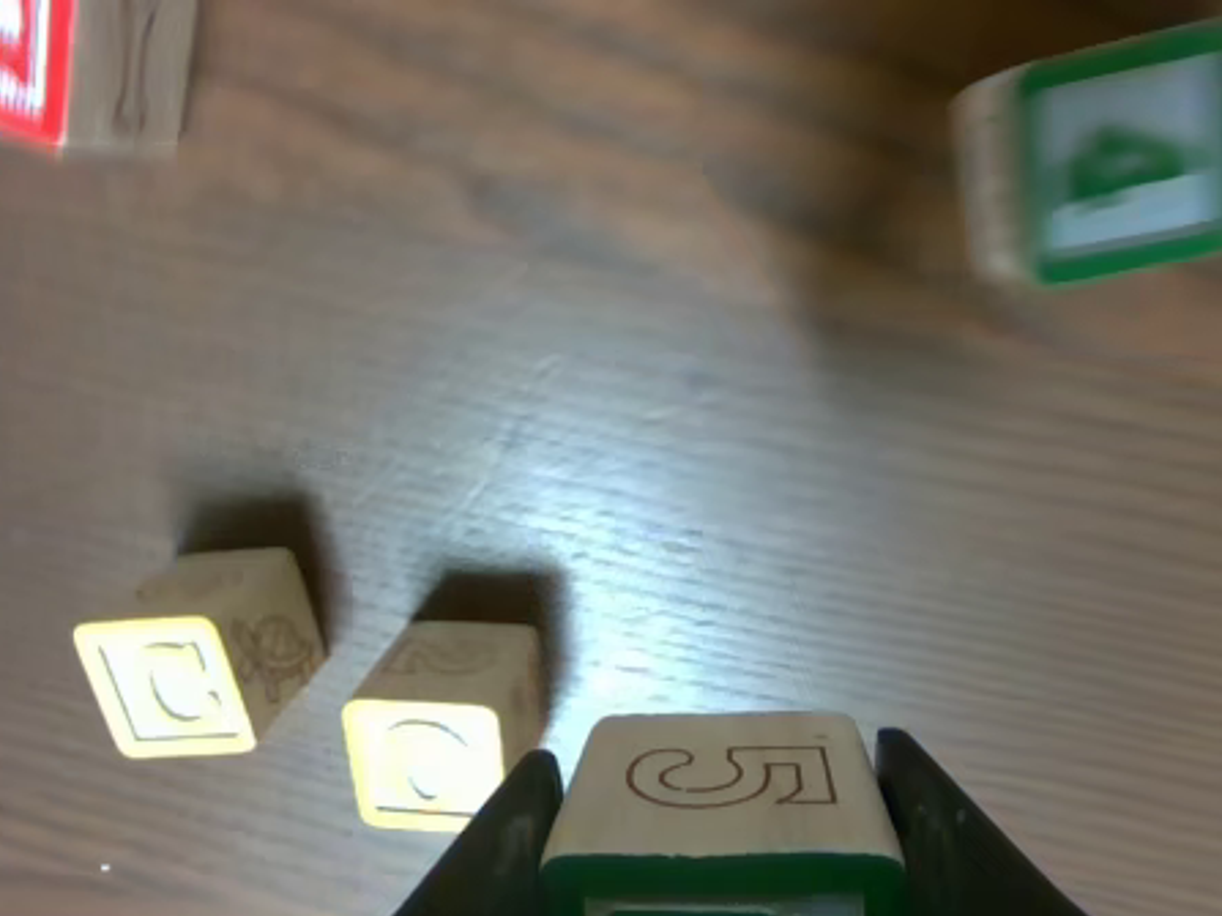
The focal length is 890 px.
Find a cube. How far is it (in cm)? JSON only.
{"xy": [723, 857], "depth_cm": 7.0}
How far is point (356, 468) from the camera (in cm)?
18.1
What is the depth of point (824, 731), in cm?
9.2
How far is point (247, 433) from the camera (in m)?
0.180
